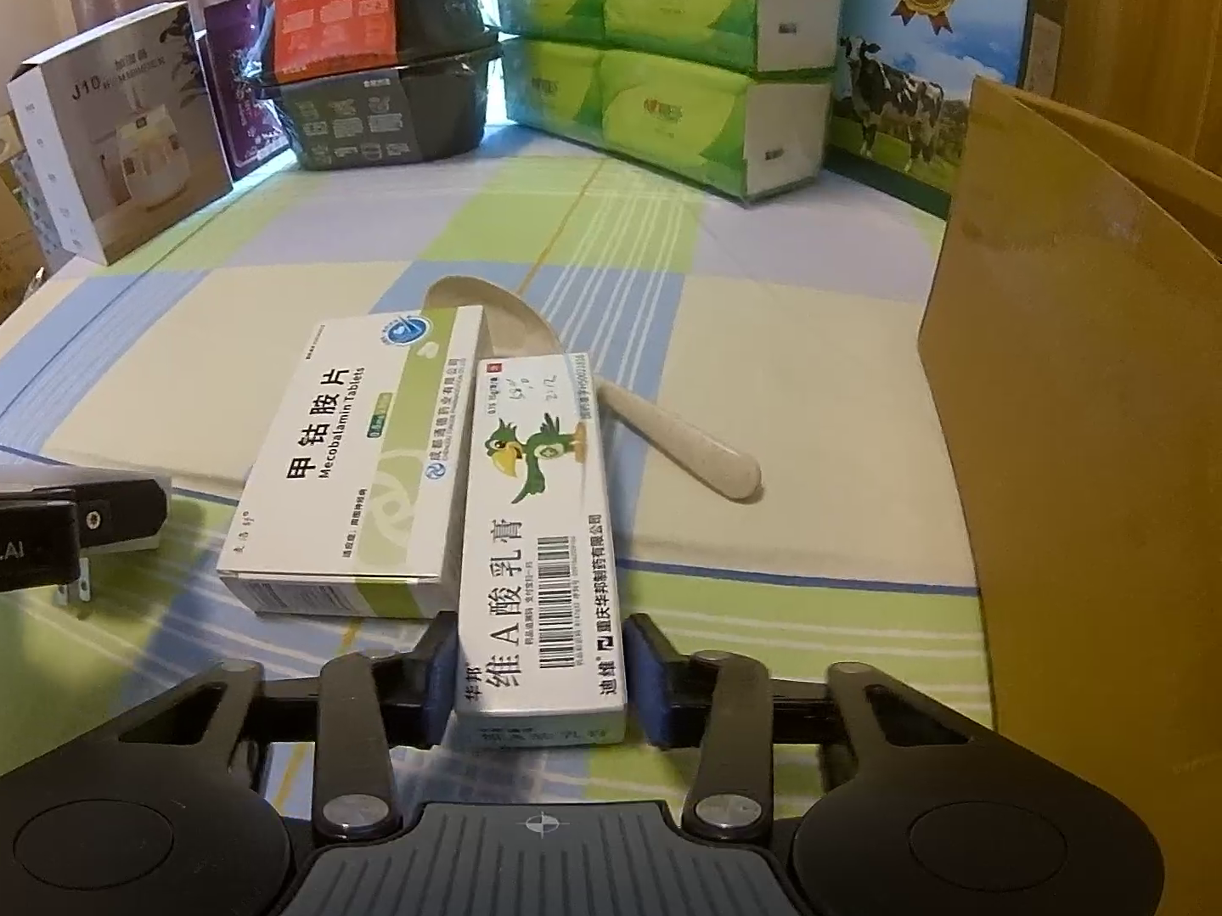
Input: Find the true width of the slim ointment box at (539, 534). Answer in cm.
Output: 3.9 cm
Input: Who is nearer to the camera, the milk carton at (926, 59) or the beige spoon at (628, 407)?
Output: the beige spoon
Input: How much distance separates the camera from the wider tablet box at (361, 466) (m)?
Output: 0.189 m
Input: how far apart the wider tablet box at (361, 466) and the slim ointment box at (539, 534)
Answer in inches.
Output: 2.4 in
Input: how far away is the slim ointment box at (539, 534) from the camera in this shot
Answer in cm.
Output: 16.5 cm
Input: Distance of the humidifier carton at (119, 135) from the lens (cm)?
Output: 34.6 cm
